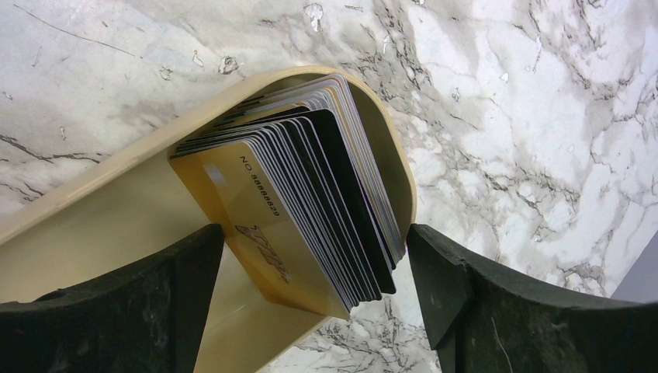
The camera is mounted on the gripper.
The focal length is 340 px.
From the end effector fingertips to the tan tray near (122, 211) it is 8 centimeters.
